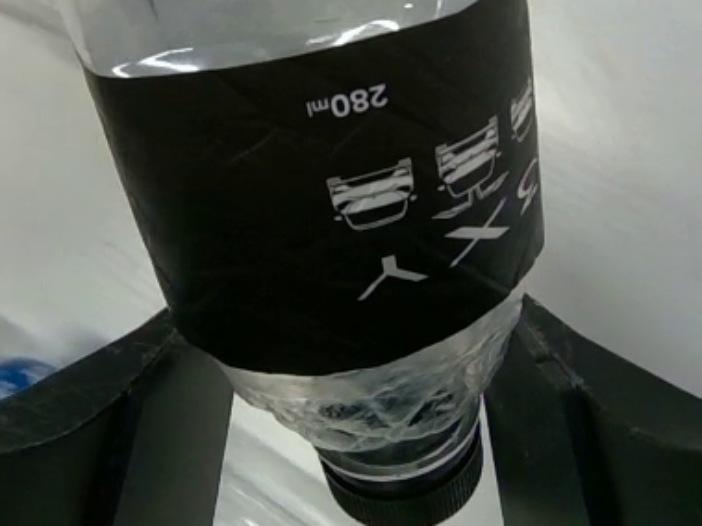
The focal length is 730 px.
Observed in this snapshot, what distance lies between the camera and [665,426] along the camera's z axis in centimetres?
10.1

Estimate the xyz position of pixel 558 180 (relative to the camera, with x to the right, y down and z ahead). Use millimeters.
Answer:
(70, -28, 243)

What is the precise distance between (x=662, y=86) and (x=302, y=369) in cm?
18.8

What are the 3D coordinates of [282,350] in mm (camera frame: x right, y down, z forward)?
(-9, 11, 96)

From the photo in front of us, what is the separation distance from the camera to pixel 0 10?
29.5 cm

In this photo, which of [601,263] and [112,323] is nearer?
[112,323]

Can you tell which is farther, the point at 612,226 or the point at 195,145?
the point at 612,226

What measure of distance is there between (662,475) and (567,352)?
0.111ft

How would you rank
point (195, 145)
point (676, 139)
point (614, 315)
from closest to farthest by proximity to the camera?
point (195, 145)
point (614, 315)
point (676, 139)

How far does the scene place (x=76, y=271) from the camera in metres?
0.292

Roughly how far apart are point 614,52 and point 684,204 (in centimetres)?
5.5

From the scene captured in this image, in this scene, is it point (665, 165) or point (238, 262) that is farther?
point (665, 165)

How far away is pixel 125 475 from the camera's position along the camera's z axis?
0.113 meters

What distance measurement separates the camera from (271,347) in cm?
9.6

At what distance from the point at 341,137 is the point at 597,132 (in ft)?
0.589

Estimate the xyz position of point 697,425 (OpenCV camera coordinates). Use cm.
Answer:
(4.1, 1.9, 8.8)

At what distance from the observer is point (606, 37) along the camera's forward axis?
0.776ft

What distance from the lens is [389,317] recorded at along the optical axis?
3.63 inches

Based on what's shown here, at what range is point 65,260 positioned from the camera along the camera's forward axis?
0.293 metres

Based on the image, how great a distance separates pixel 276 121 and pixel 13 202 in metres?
0.253

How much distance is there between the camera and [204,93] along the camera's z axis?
8.2 centimetres

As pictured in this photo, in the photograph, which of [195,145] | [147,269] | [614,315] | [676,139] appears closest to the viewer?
[195,145]

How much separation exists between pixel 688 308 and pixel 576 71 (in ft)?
0.280
